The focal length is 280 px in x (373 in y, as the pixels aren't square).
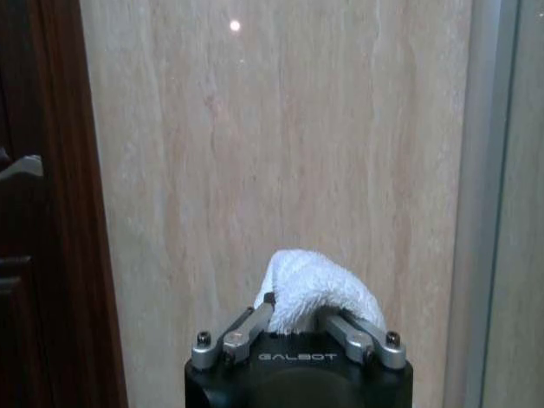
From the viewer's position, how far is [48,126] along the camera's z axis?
348mm

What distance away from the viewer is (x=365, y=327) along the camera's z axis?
142mm

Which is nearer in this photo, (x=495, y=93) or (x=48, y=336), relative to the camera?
(x=495, y=93)

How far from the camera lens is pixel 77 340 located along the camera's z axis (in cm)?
38.5

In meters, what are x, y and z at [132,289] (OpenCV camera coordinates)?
(-0.195, 0.090, 0.392)

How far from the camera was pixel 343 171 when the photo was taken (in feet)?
1.25

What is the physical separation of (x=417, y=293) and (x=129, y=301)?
414 millimetres

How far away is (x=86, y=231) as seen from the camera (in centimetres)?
36.1

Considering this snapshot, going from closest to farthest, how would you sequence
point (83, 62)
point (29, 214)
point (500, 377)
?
point (83, 62), point (500, 377), point (29, 214)

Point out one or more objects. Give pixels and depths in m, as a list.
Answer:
- towel (313, 294): 0.148 m

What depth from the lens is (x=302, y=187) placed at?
1.254 ft

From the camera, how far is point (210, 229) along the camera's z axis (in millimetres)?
385

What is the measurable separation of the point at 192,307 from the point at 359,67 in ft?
1.10

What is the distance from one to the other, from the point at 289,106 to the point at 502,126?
262mm

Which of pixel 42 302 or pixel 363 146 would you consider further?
pixel 42 302

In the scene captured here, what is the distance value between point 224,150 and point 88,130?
0.545 feet

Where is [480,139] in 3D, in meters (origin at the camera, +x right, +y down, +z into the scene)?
(0.268, -0.062, 0.356)

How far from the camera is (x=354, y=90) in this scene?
0.37 metres
